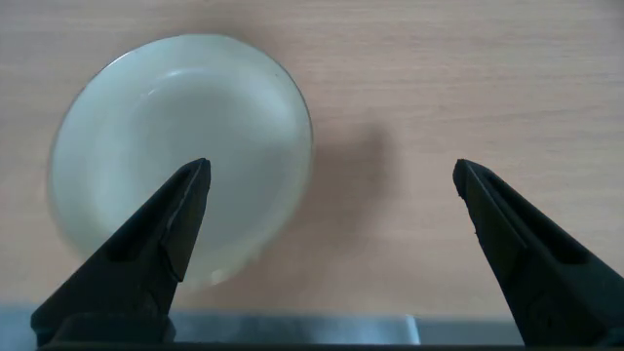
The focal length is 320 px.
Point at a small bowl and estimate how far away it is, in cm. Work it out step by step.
Position in the image: (193, 98)
Edges: (63, 122), (306, 186)
Size in pixels = sqrt((306 - 63)^2 + (186 - 122)^2) = 251 px
Real size: about 13.9 cm
Distance from the camera = focal length * real size / size in pixels = 320 * 13.9 / 251 = 17.7 cm
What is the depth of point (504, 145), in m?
0.183
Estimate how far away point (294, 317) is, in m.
0.157
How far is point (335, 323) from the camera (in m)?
0.156
